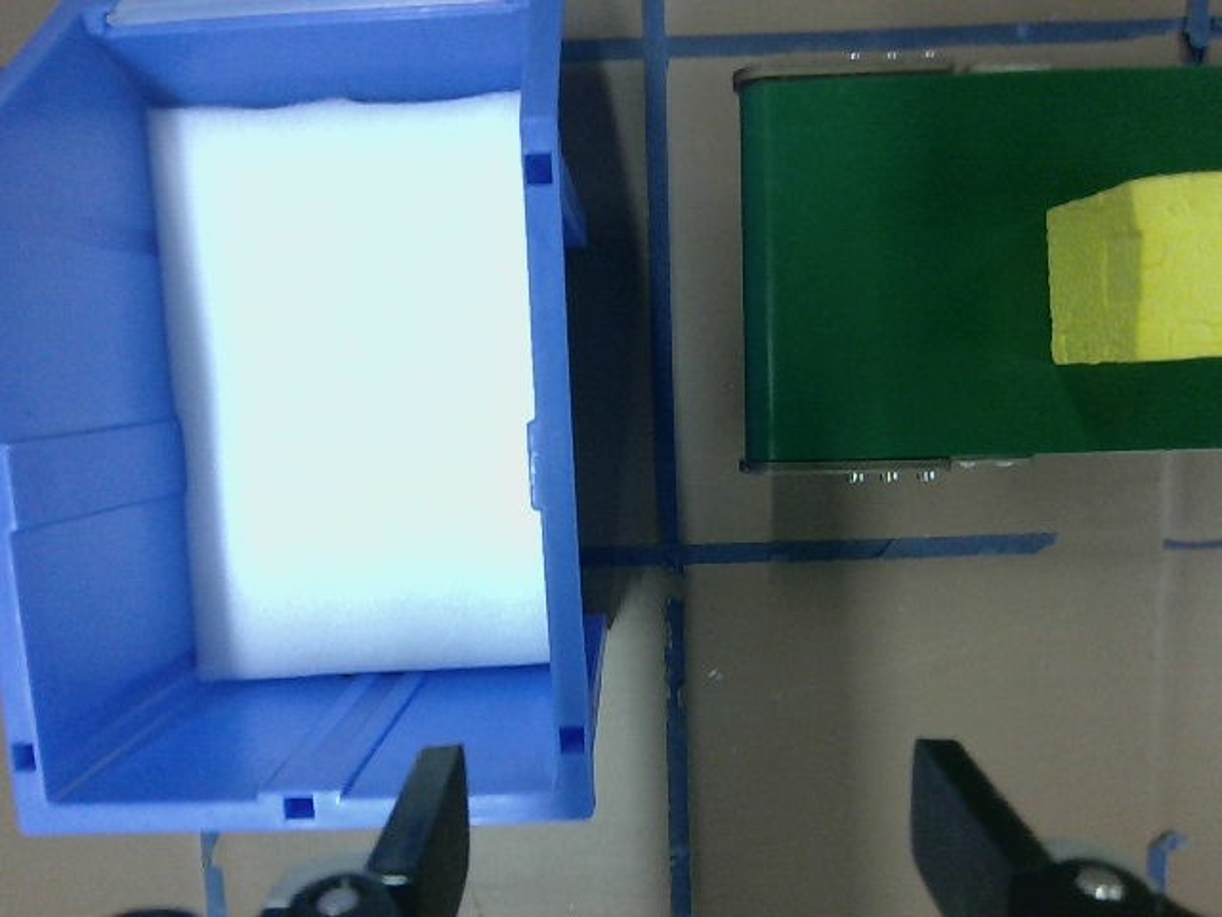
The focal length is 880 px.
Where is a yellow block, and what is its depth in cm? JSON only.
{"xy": [1135, 249], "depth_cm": 29.4}
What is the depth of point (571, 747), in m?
0.300
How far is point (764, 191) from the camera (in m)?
0.342
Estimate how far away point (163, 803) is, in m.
0.306
